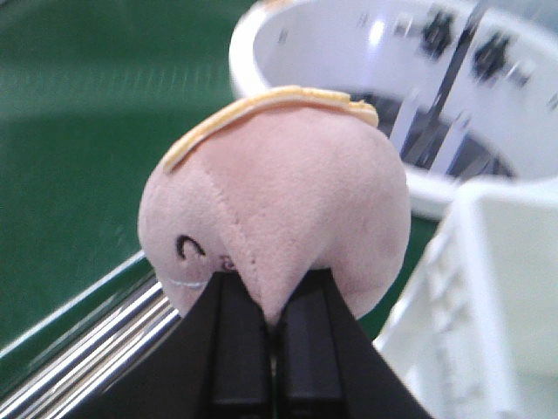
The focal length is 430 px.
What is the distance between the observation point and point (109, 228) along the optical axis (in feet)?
1.668

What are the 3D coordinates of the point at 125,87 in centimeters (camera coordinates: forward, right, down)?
(69.8, -22.7, -17.2)

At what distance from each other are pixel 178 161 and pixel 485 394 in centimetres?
17.4

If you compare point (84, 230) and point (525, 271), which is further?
point (84, 230)

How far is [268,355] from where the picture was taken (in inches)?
3.32

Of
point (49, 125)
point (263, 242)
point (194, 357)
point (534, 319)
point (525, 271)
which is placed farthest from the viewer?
point (49, 125)

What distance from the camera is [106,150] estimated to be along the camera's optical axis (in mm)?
596

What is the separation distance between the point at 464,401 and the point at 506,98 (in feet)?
2.748

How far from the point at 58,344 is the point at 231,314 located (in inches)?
15.58

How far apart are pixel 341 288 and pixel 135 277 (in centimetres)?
39.5

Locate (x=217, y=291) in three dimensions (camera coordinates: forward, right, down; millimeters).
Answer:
(98, -11, 22)

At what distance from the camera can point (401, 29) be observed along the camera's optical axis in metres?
0.944

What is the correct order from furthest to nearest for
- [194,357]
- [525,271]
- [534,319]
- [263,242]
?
[534,319] > [525,271] > [263,242] > [194,357]

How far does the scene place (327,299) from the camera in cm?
9.6

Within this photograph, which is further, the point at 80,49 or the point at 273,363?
the point at 80,49

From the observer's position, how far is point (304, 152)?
0.341 feet

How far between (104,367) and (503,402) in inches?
13.52

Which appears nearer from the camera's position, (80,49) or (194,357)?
(194,357)

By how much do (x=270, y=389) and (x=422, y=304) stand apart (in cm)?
27.7

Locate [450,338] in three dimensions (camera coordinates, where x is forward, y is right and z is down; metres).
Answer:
(0.244, 0.103, 0.081)

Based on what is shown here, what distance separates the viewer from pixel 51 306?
1.442 feet

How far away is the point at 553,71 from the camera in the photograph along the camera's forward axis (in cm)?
78.9

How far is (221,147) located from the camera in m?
0.106
